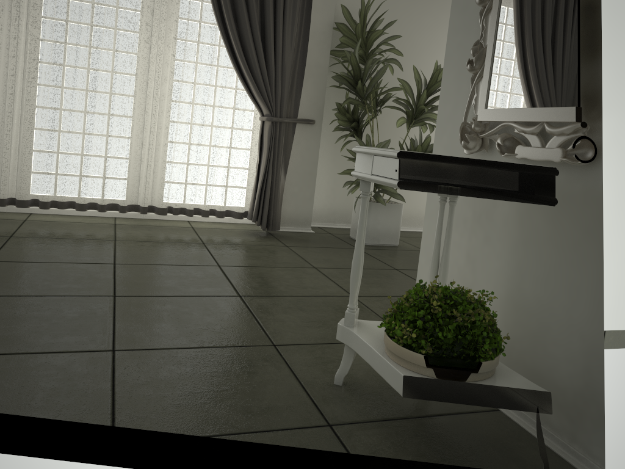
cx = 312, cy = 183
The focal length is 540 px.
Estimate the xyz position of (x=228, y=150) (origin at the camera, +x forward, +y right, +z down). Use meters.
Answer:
(4.31, -0.67, -0.26)

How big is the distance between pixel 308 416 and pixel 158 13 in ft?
11.1

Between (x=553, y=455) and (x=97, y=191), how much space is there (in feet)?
11.6

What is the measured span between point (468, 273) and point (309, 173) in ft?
9.08

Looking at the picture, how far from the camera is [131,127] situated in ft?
13.2

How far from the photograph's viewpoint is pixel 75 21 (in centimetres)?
389

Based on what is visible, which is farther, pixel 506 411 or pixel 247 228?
pixel 247 228

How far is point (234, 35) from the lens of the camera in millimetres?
4022

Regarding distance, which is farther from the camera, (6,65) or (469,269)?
(6,65)

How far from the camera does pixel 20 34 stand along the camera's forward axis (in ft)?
12.3

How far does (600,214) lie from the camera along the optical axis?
149 cm

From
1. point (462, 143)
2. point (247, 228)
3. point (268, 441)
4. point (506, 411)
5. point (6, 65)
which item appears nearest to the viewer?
point (268, 441)

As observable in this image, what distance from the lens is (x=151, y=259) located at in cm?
318

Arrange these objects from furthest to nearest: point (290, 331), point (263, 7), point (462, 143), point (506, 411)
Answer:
point (263, 7) > point (290, 331) > point (462, 143) > point (506, 411)

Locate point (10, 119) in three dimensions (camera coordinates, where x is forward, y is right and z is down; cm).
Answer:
(377, -211, -45)

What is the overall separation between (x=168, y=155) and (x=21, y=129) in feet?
3.39

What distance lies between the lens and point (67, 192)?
399cm

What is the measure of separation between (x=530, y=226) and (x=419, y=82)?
9.89 ft

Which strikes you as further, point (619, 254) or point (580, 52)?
point (619, 254)

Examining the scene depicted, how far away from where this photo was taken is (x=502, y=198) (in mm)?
1550

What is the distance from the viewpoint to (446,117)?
7.27 feet

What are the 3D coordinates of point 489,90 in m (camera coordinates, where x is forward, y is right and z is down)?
(1.87, 0.62, -0.32)

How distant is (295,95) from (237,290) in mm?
2059
